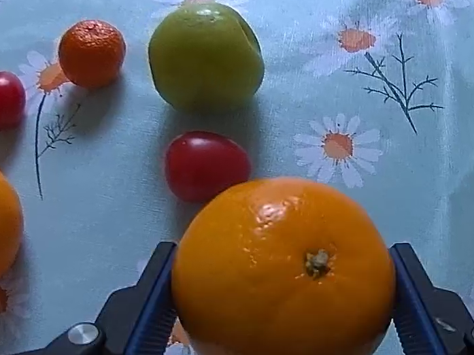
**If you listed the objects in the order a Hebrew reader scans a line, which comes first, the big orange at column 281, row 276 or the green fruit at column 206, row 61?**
the big orange

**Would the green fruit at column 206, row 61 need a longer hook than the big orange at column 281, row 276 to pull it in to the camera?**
yes

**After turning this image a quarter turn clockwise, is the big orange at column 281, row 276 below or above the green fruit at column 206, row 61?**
below

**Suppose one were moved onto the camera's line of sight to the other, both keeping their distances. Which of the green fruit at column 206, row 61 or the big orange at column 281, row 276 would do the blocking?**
the big orange

